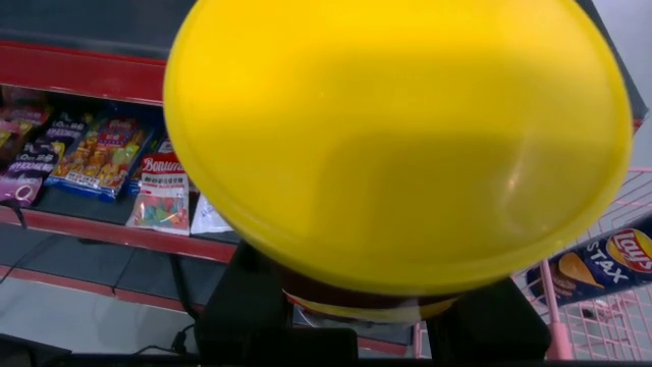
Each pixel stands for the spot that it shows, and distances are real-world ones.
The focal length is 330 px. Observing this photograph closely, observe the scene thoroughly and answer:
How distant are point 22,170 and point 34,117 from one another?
0.15 meters

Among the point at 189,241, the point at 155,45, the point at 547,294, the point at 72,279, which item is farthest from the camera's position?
the point at 72,279

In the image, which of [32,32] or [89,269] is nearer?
[32,32]

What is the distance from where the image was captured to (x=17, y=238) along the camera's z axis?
1.10 meters

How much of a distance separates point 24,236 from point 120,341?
1.597 ft

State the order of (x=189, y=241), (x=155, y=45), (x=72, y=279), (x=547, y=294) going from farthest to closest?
(x=72, y=279) > (x=189, y=241) > (x=547, y=294) > (x=155, y=45)

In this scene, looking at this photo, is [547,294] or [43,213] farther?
[43,213]

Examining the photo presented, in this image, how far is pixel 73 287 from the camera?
1.04 m

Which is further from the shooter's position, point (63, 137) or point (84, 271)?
point (84, 271)

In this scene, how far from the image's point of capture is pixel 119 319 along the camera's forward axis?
102.0cm

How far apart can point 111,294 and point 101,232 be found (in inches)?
17.47

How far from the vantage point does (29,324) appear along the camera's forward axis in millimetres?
1027

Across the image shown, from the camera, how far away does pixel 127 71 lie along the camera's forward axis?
28.4 centimetres

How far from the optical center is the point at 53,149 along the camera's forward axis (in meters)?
0.75

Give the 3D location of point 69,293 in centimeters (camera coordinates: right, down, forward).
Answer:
(-79.3, 33.8, 106.2)

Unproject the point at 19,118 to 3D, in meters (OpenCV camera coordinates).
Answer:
(-0.705, -0.156, 0.790)

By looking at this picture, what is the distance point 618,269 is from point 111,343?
46.86 inches

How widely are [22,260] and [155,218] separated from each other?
752 mm

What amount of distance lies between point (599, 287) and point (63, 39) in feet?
2.07

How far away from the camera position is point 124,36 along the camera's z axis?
11.76 inches

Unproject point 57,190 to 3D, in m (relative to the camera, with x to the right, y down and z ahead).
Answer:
(-0.554, 0.010, 0.707)

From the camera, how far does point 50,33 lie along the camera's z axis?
30.2cm

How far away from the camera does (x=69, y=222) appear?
68.7cm
